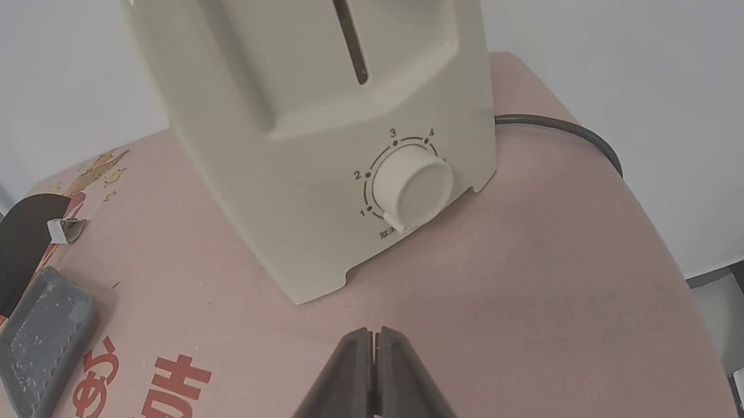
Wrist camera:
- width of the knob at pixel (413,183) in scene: 2.7 cm.
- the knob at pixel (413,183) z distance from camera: 10.1 cm.
